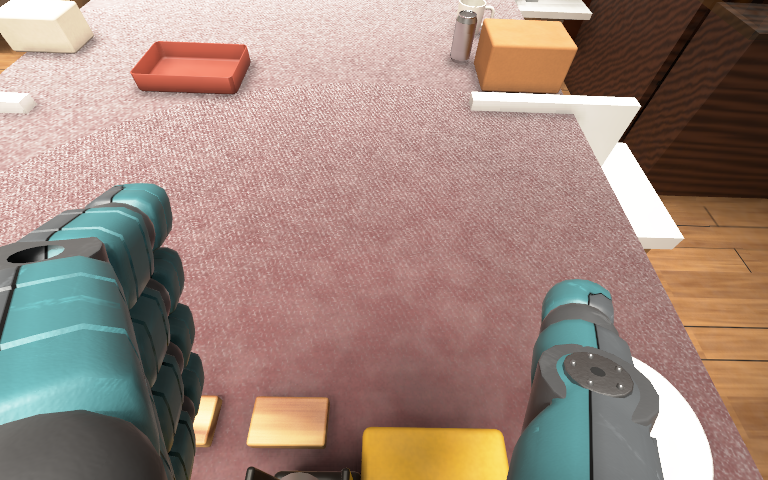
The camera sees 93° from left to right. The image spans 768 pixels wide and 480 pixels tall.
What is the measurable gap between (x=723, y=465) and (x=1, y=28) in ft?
6.001

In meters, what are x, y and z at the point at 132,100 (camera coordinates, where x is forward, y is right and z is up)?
(0.948, -0.647, 0.359)

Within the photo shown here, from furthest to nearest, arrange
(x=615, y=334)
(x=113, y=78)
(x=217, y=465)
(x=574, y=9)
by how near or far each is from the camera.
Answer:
1. (x=574, y=9)
2. (x=113, y=78)
3. (x=217, y=465)
4. (x=615, y=334)

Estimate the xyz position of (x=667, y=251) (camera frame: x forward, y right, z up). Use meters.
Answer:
(1.663, 1.279, -0.052)

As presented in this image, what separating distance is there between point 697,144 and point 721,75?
32.6 cm

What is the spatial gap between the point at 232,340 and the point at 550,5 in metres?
2.533

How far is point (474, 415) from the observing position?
519mm

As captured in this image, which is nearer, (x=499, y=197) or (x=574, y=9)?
(x=499, y=197)

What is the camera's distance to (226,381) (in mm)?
535

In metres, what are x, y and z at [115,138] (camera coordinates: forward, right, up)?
(0.855, -0.623, 0.236)

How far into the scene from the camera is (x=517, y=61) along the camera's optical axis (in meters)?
0.960

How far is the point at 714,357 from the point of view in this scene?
136.7 cm

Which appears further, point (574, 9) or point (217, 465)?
point (574, 9)

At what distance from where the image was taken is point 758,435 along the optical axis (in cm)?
121.0

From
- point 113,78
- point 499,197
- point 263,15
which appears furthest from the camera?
point 263,15

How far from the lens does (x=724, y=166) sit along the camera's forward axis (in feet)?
5.667

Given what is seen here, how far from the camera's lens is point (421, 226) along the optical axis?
72.6 centimetres

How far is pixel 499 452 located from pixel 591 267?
0.454 metres

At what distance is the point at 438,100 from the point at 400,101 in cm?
10.4

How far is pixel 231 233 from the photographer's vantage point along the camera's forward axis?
69.9cm

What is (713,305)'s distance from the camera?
150.1 centimetres

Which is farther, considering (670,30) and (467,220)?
(670,30)

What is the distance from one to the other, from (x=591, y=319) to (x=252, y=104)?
0.994 meters
